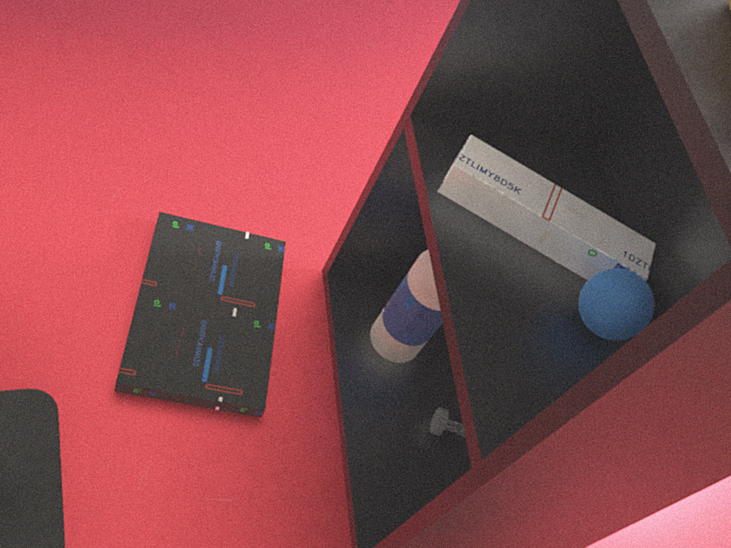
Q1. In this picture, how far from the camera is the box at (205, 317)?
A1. 0.810 metres.

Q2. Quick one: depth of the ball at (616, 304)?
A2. 0.582 metres.

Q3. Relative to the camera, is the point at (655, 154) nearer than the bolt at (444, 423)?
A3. Yes.

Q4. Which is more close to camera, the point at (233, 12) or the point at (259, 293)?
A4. The point at (259, 293).

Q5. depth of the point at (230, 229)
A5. 0.884 metres.

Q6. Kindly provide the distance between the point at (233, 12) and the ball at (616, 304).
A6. 0.779 metres.

